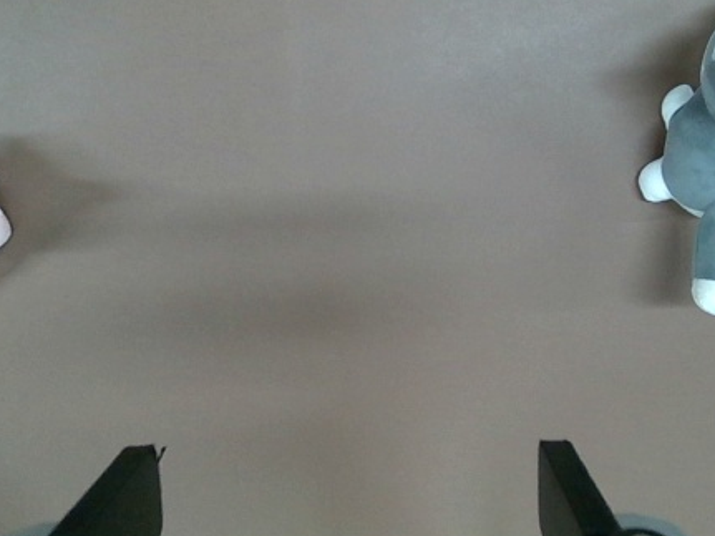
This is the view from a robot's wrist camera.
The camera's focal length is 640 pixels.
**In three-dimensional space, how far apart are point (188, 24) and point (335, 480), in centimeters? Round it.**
It comes to 49 centimeters.

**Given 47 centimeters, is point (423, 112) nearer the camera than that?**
no

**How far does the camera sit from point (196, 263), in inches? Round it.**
Depth: 26 inches.

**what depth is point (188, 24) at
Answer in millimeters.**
Point (188, 24) sits about 607 millimeters away.

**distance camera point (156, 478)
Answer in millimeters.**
It's about 160 millimeters away.

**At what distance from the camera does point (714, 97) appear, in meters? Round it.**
0.48 meters, roughly.

